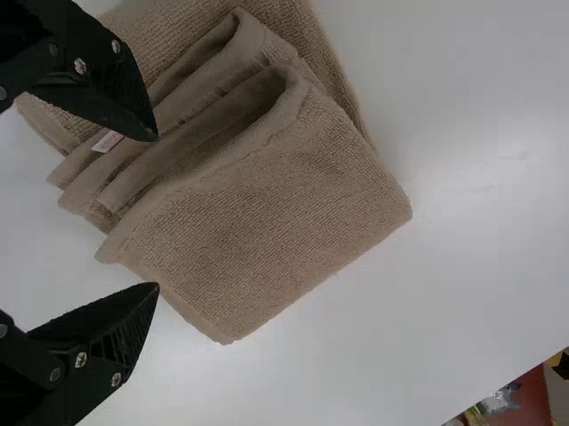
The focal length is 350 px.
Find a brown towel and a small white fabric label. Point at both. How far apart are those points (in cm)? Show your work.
Brown towel: at (247, 228), depth ≈ 24.5 cm
Small white fabric label: at (111, 139), depth ≈ 20.8 cm
Difference in the image plane ≈ 9.5 cm
Depth difference = 24.5 - 20.8 = 3.7 cm
Total distance = sqrt(difference in the image plane^2 + depth difference^2) = sqrt(9.5^2 + 3.7^2) = 10.2 cm
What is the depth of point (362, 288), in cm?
33.2
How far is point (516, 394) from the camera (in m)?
2.064
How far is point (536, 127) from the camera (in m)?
0.307
